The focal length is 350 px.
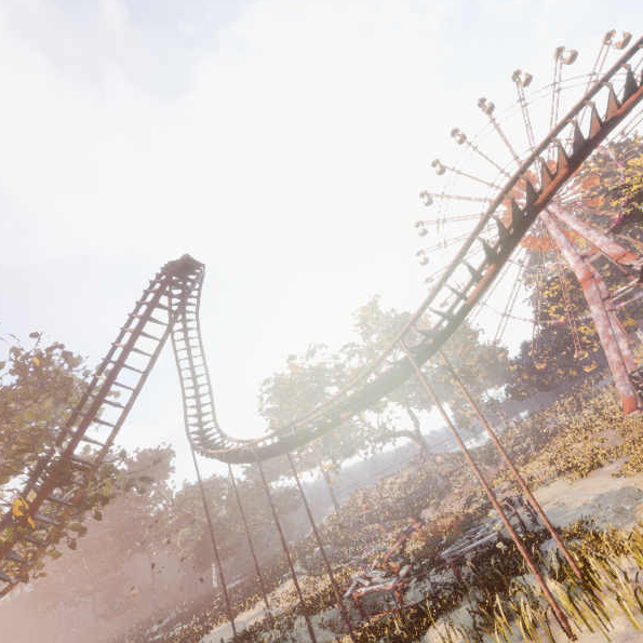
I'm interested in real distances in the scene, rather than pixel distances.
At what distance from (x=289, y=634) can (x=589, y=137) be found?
27.8 meters

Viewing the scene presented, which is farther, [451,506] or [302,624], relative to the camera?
[451,506]

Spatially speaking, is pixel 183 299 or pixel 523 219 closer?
pixel 523 219

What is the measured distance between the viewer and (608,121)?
1249 cm

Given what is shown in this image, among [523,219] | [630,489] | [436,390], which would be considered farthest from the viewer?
[436,390]

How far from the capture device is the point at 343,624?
19.3m

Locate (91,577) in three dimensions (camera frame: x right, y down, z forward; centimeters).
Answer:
(-4410, 4915, 6749)

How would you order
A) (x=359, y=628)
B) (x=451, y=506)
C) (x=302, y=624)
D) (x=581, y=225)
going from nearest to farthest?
(x=359, y=628) → (x=302, y=624) → (x=451, y=506) → (x=581, y=225)

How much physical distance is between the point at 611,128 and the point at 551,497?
22.2 metres

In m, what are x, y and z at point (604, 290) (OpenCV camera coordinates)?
(38.41, -4.24, 46.55)

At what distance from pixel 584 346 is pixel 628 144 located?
138 feet

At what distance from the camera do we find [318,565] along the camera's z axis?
135 ft

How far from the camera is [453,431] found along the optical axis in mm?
11578

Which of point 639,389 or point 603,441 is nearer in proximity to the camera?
point 603,441

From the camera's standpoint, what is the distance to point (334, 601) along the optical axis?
21085 mm

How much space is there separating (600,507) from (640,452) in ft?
31.0

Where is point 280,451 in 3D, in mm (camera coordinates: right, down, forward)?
(-2133, 6807, 18289)

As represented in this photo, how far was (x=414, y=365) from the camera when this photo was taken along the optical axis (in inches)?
499

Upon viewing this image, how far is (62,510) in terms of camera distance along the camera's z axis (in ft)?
62.4

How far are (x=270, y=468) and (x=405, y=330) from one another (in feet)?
230

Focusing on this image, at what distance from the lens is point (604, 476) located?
2205 centimetres

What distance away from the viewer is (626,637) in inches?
306

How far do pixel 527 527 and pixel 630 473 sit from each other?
6.67m
